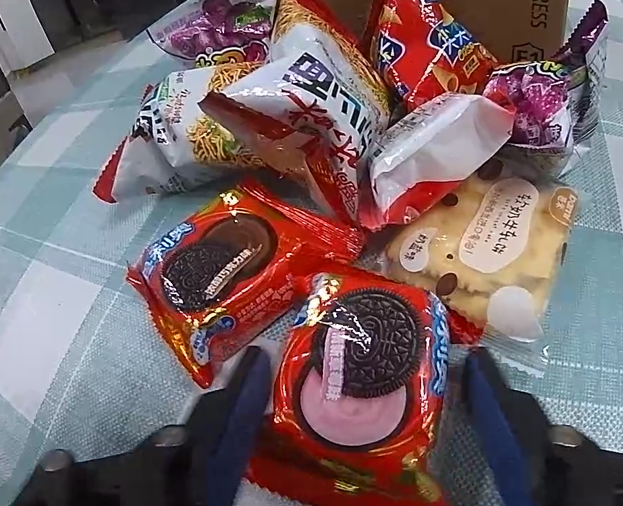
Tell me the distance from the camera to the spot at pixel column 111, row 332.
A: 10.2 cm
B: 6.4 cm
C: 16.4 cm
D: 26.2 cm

C

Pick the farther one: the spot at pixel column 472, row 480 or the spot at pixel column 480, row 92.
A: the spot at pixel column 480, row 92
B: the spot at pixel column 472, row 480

A

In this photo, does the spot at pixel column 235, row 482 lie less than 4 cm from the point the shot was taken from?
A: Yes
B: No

B

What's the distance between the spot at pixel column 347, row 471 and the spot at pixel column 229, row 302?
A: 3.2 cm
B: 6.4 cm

B

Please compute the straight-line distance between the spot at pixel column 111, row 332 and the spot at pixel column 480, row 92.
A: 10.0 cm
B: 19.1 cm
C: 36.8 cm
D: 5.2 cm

B

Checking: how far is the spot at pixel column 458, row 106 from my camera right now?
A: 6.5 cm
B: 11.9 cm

B

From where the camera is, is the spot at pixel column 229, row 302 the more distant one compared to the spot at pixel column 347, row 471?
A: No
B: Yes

B

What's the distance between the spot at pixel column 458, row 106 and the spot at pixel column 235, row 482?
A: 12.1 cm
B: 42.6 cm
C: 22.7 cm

A

